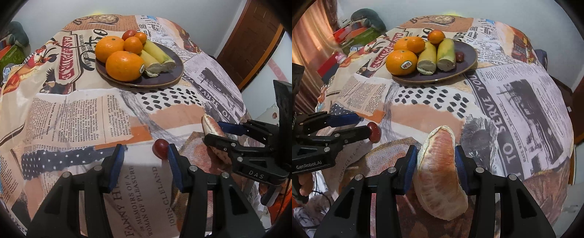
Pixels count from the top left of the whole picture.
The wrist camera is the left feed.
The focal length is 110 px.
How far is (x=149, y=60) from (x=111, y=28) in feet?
1.07

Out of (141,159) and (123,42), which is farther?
(123,42)

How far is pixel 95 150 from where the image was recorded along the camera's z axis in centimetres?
12.2

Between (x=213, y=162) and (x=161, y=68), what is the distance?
0.19 metres

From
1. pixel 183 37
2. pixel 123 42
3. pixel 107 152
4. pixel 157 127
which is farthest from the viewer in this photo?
pixel 183 37

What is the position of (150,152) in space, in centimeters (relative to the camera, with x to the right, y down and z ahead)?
(0.5, 4.2, 13.3)

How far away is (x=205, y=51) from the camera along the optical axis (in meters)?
1.60

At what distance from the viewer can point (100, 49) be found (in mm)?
166

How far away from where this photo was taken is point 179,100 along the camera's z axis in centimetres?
18.9

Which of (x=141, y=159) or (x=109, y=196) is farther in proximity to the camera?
(x=141, y=159)

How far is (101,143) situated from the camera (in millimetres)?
129

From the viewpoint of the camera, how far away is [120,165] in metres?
0.10

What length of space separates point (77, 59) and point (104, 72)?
0.359 feet

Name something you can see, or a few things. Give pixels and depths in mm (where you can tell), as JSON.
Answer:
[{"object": "newspaper-print cloth", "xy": [72, 109], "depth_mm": 143}, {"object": "dark plate", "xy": [171, 77], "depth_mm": 205}, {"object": "wooden door", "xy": [255, 36]}, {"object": "red grape", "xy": [160, 149], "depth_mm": 122}]

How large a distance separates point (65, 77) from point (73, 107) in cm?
8.8

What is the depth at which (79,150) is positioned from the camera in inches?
4.62

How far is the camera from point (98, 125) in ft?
0.46

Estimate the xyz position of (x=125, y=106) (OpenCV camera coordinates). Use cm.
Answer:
(-3.1, -1.7, 16.5)
